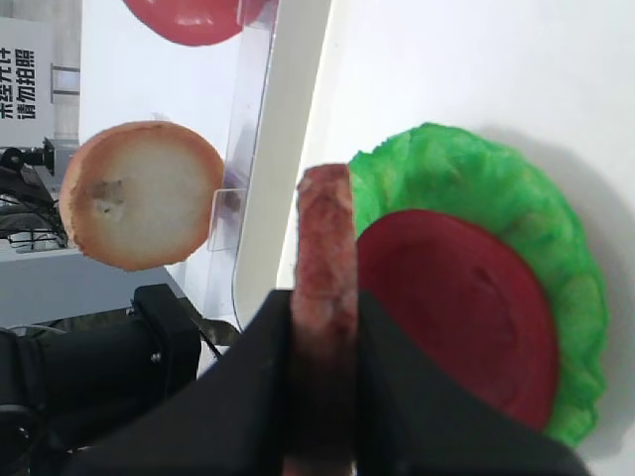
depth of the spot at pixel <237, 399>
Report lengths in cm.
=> Approximately 7.1cm.
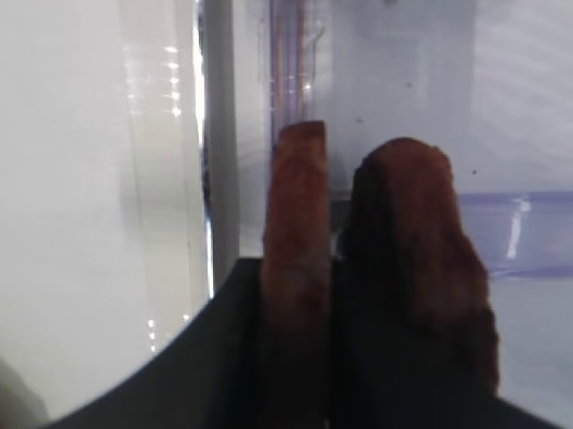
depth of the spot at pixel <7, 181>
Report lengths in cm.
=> Approximately 18.0cm.
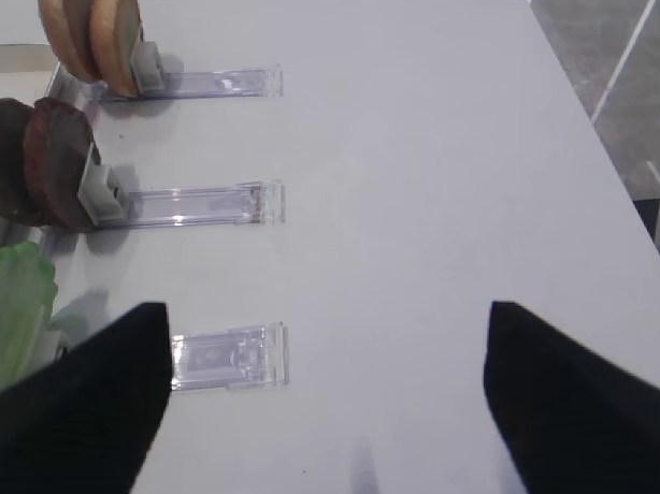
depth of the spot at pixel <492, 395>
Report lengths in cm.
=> Approximately 11.9cm.
